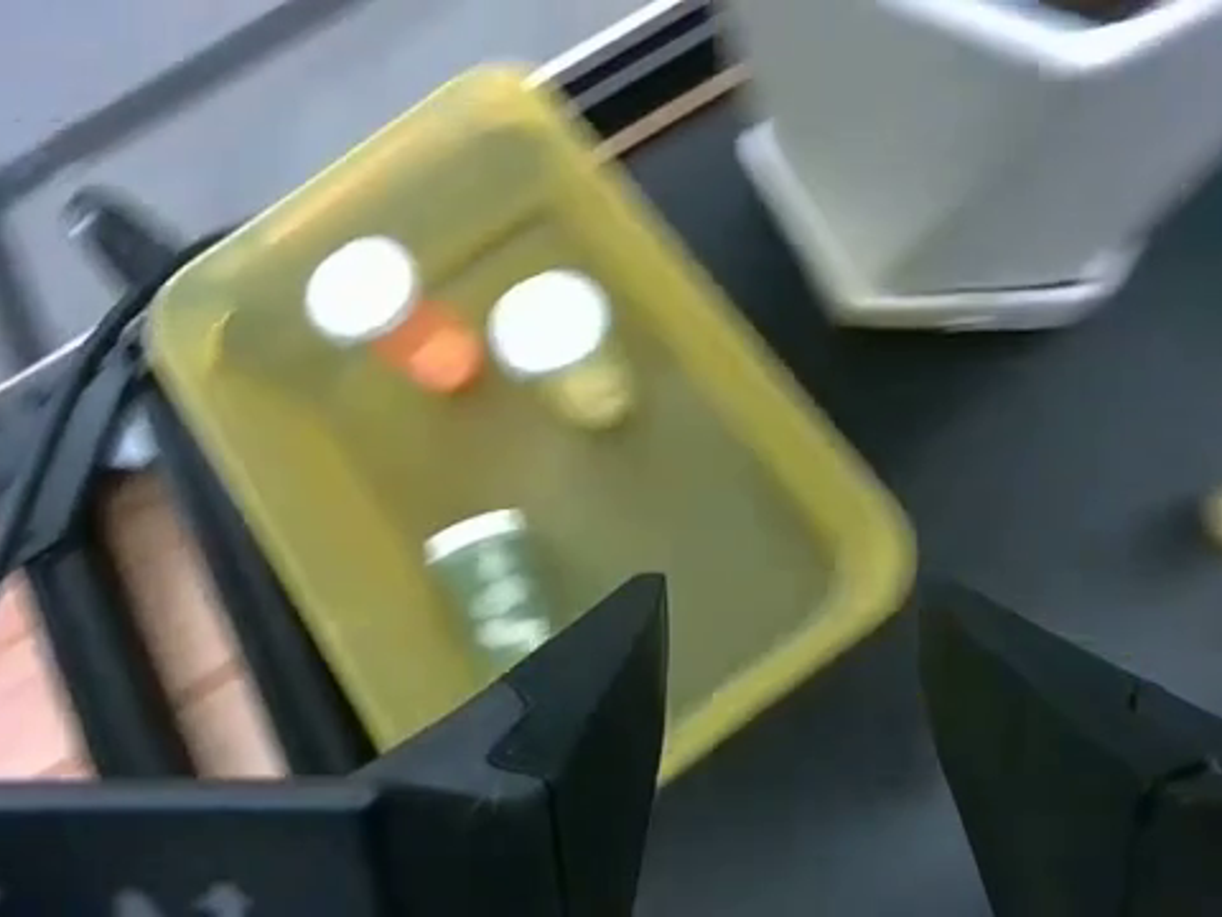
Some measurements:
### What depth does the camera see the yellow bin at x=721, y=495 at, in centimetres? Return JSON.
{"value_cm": 28.5}

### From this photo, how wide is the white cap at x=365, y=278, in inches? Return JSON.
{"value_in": 1.3}

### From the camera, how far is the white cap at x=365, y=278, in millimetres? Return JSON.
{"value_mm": 240}

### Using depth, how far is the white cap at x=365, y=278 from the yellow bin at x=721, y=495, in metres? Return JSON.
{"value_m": 0.131}

